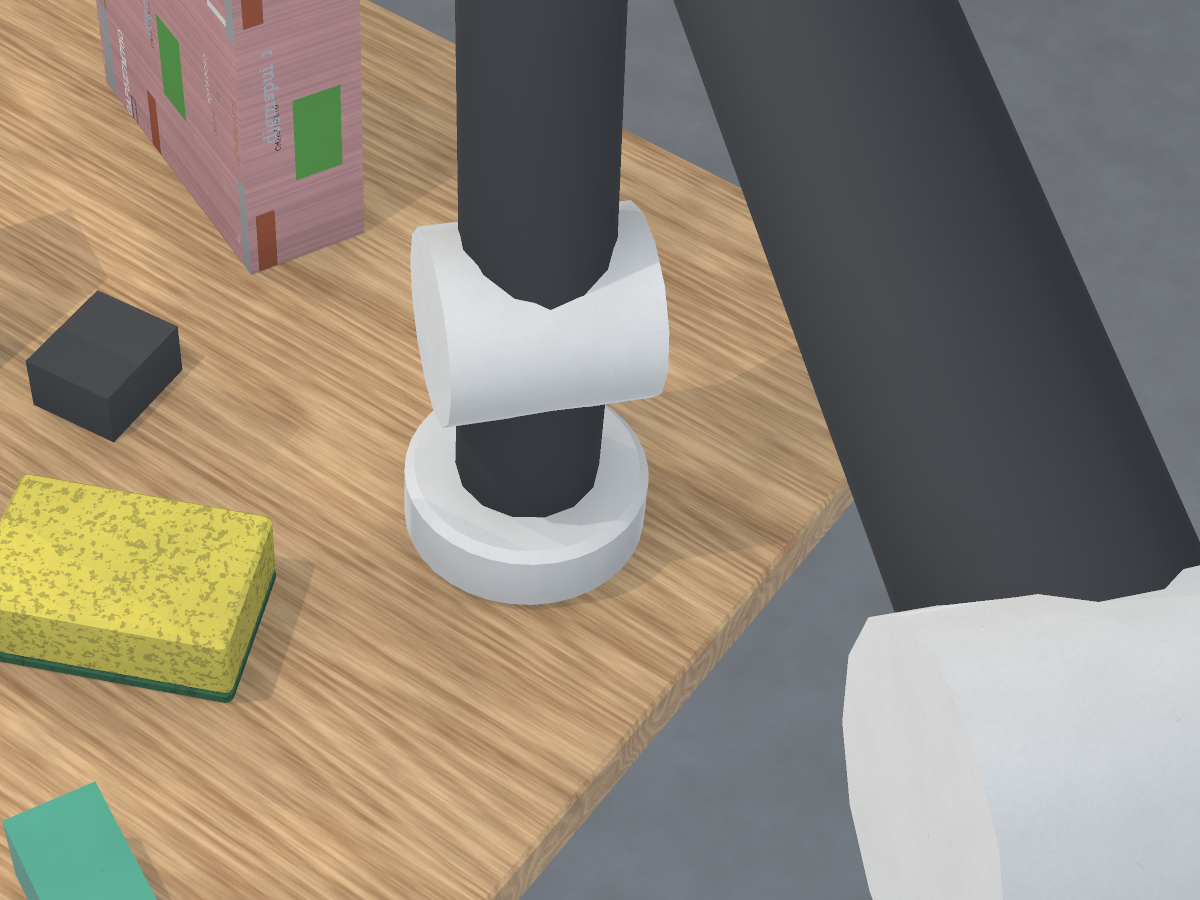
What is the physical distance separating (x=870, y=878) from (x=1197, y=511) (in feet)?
5.17

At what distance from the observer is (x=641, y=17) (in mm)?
2365

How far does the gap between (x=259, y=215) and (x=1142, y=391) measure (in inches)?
47.69

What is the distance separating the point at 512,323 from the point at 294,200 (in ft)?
0.79

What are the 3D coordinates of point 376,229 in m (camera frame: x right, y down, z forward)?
(-0.109, -0.108, 1.081)

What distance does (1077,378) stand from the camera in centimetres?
43.4

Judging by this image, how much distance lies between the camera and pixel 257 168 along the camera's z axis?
1008 mm

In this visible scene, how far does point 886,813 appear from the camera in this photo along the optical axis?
429 mm

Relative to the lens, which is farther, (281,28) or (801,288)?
(281,28)

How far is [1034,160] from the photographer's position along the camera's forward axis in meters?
2.25

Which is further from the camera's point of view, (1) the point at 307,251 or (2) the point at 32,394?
(1) the point at 307,251

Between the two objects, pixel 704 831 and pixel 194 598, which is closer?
pixel 194 598

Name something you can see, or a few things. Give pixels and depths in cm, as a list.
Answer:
- block [104,365]: 97.0 cm

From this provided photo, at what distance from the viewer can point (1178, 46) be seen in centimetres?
239.4

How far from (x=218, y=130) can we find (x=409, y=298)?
0.389 feet

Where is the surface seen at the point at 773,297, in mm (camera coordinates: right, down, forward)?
(84, -74, 1068)

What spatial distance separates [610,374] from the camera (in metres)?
0.85

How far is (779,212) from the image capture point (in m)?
0.48
